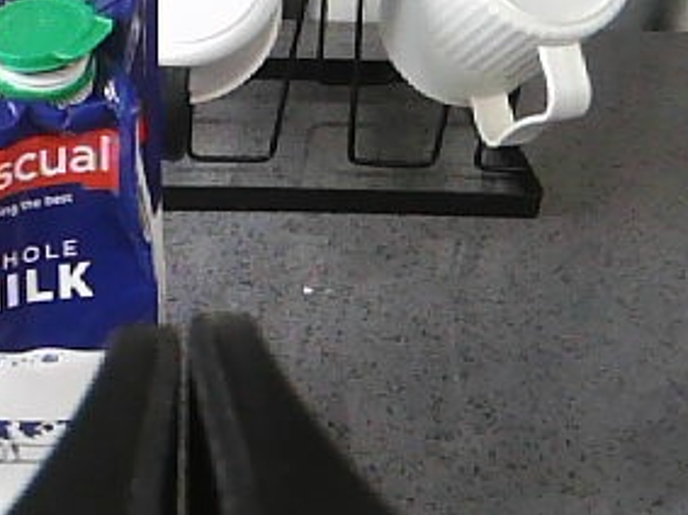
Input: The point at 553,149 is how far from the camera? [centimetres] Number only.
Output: 64.5
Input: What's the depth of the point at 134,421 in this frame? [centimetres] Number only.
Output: 9.3
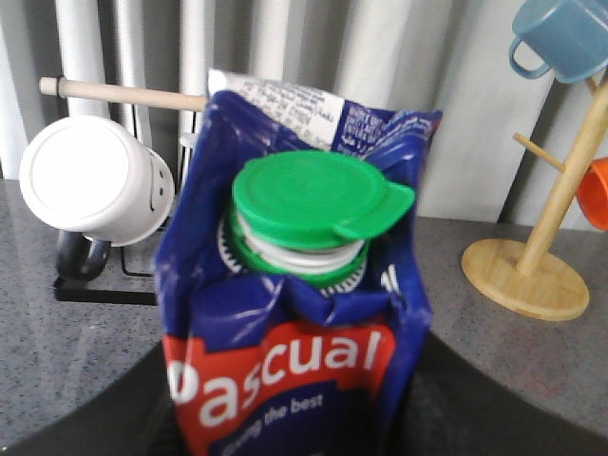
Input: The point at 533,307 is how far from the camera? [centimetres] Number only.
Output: 45.8
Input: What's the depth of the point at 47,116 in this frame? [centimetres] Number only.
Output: 54.2
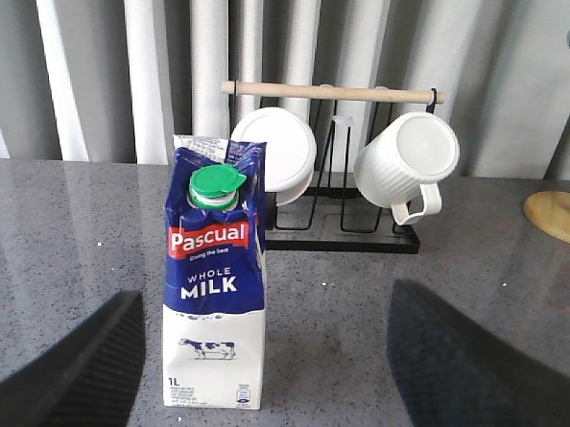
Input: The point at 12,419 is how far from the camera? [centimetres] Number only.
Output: 6.4
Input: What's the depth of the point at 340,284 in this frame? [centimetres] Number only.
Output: 50.7
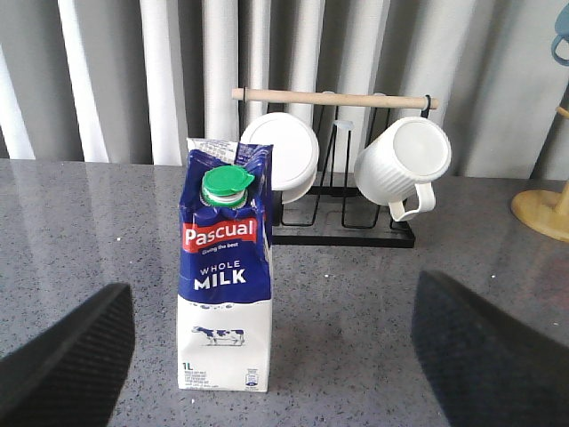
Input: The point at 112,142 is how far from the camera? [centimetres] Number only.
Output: 66.7
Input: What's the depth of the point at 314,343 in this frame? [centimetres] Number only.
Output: 41.9
